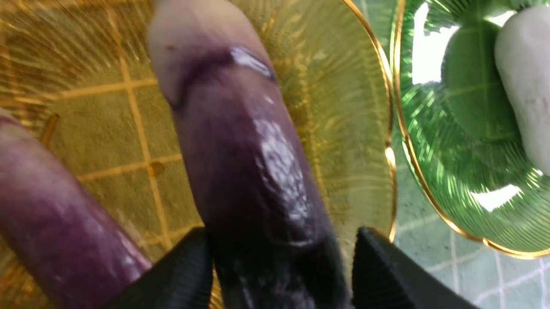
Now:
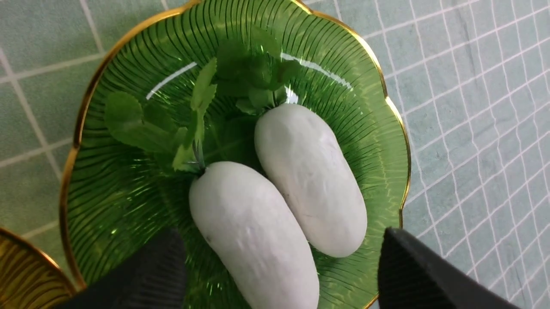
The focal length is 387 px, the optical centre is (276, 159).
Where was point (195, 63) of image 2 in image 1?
out of view
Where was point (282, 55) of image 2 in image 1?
out of view
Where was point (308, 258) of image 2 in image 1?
out of view
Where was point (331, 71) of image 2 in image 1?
out of view
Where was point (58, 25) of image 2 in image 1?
out of view
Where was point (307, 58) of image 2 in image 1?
out of view
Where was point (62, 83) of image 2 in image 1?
out of view
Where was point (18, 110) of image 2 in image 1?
out of view
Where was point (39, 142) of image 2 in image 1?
out of view
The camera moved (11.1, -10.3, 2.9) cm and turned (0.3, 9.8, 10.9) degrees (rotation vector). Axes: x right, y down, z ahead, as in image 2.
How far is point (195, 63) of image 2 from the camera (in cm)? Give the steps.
Same point in image 1: out of view, so can't triangulate
Depth by eye ≈ 22.4 cm
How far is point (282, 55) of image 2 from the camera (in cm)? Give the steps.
Same point in image 1: out of view, so can't triangulate
Depth by eye ≈ 26.4 cm
